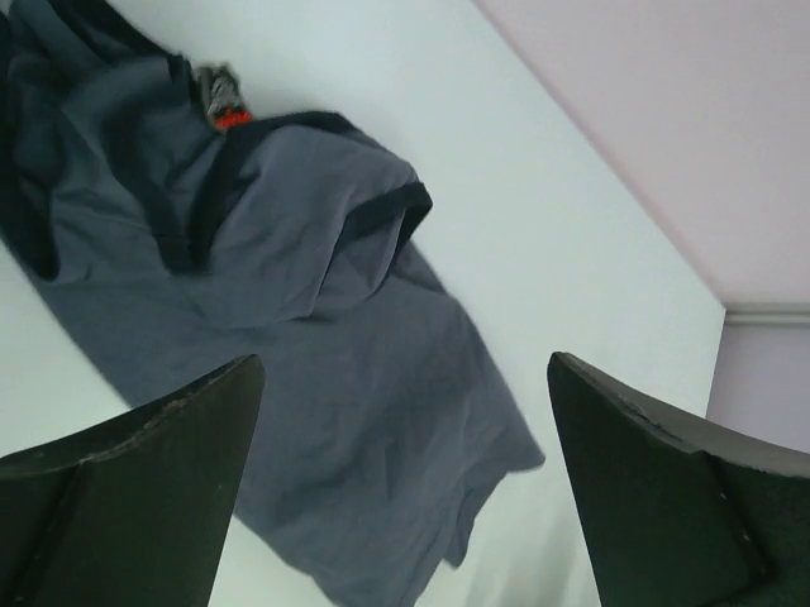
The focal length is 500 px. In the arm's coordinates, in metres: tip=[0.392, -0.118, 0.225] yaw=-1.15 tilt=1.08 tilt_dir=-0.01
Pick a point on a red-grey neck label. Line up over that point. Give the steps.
Red-grey neck label: pixel (222, 103)
Spot straight below the gripper: (201, 338)
Gap right in the image ~ 0.007 m
Gap up in the image ~ 0.148 m
Image right, in the arm's axes = (cos(yaw), sin(yaw)) = (cos(-1.15), sin(-1.15)) = (0.408, -0.913)
Image up, in the arm's axes = (-sin(yaw), cos(yaw)) = (0.913, 0.408)
Move = gap right * image right + gap up * image up = 0.007 * (0.408, -0.913) + 0.148 * (0.913, 0.408) = (0.138, 0.054) m
Goal = tip + move = (0.392, -0.118) + (0.138, 0.054) = (0.530, -0.064) m
Length of the move = sqrt(0.138**2 + 0.054**2) = 0.148 m
Already lined up (within 0.02 m)? 0.148 >= 0.02, so no
